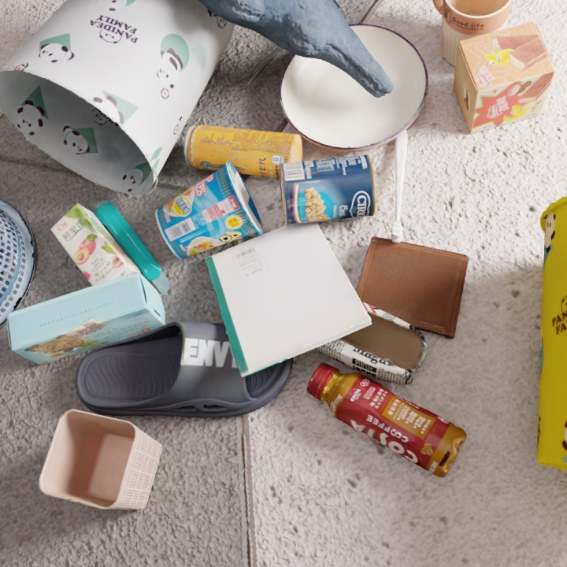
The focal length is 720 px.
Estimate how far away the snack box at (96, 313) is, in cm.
87.6
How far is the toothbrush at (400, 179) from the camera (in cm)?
89.0
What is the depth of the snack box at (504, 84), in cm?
88.9
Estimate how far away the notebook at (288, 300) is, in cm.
83.3
